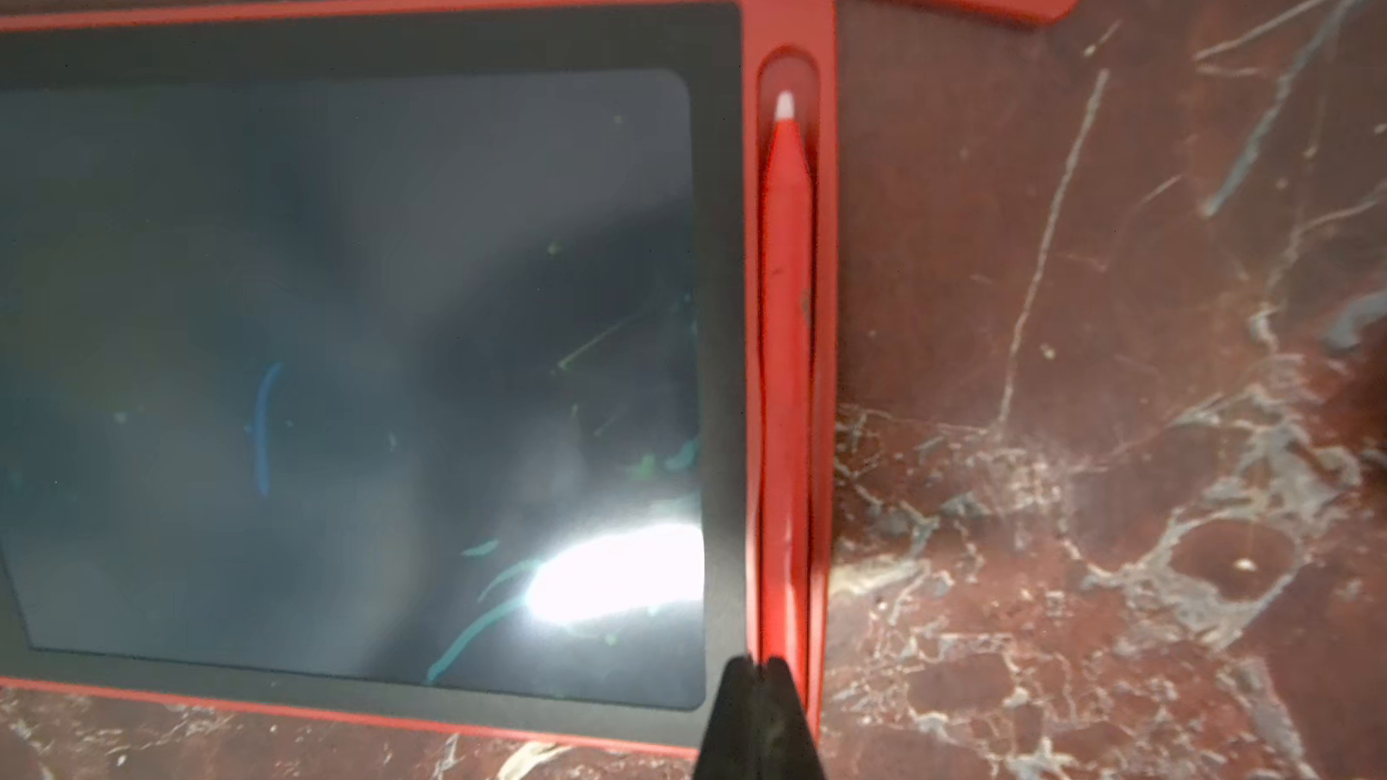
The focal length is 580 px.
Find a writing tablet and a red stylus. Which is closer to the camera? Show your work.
Writing tablet: pixel (350, 430), depth ~ 12.1 cm
Red stylus: pixel (786, 189), depth ~ 9.8 cm
Compare the depths: 9.8 < 12.1
Answer: red stylus
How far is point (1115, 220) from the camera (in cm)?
9.9
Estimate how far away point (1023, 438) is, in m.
0.109
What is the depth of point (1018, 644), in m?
0.119
